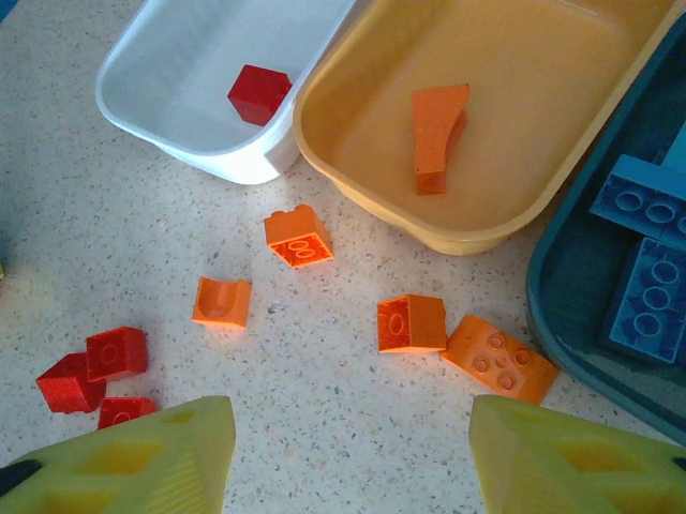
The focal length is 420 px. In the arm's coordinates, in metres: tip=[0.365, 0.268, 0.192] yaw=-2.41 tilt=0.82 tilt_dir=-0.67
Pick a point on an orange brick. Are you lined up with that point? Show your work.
Orange brick: pixel (516, 372)
Spot straight below the gripper: (403, 414)
Gap right in the picture ≈ 0.065 m
Gap up in the picture ≈ 0.022 m
Picture right, in the arm's axes = (cos(yaw), sin(yaw)) = (cos(-2.41), sin(-2.41)) = (-0.744, -0.668)
Picture up, in the arm's axes = (-sin(yaw), cos(yaw)) = (0.668, -0.744)
Move = gap right * picture right + gap up * picture up = 0.065 * (-0.744, -0.668) + 0.022 * (0.668, -0.744) = (-0.034, -0.060) m
New position = tip + move = (0.365, 0.268) + (-0.034, -0.060) = (0.331, 0.208) m
Distance to move = sqrt((-0.034)^2 + (-0.060)^2) = 0.069 m
Lined up (within 0.02 m)? 0.069 >= 0.02, so no
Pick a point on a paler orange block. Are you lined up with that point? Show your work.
Paler orange block: pixel (440, 115)
Spot straight below the gripper: (403, 414)
Gap right in the picture ≈ 0.037 m
Gap up in the picture ≈ 0.185 m
Picture right, in the arm's axes = (cos(yaw), sin(yaw)) = (cos(-2.41), sin(-2.41)) = (-0.744, -0.668)
Picture up, in the arm's axes = (-sin(yaw), cos(yaw)) = (0.668, -0.744)
Move = gap right * picture right + gap up * picture up = 0.037 * (-0.744, -0.668) + 0.185 * (0.668, -0.744) = (0.096, -0.162) m
New position = tip + move = (0.365, 0.268) + (0.096, -0.162) = (0.461, 0.106) m
Distance to move = sqrt(0.096^2 + (-0.162)^2) = 0.188 m
Lined up (within 0.02 m)? 0.188 >= 0.02, so no
